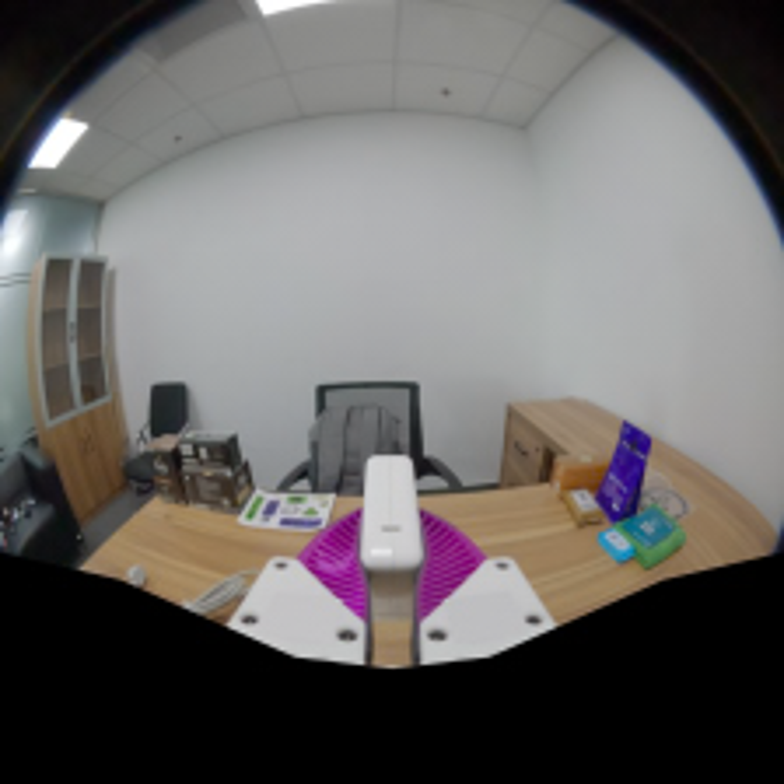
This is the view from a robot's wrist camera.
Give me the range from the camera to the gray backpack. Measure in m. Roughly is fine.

1.05 m

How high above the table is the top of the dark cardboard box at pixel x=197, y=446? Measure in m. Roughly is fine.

0.17 m

